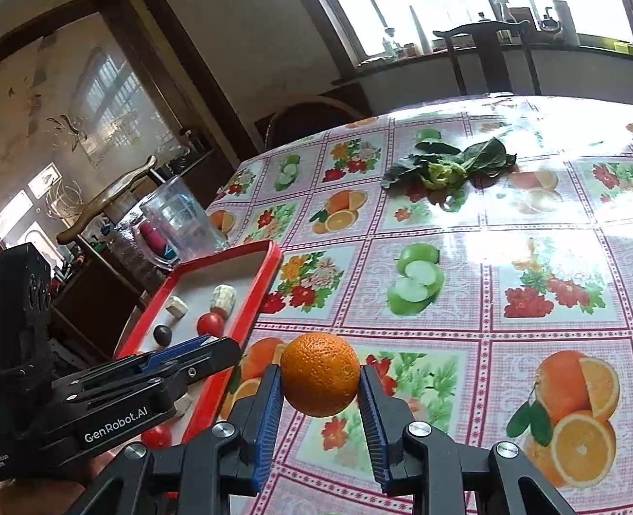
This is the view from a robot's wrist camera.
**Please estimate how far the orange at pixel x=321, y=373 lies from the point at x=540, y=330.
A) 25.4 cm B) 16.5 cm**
B

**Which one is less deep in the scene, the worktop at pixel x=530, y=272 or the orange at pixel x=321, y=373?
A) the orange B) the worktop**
A

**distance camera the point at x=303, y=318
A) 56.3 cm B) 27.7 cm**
B

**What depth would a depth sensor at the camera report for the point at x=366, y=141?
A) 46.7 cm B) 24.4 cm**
A

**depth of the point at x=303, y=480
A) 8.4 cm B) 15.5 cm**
B

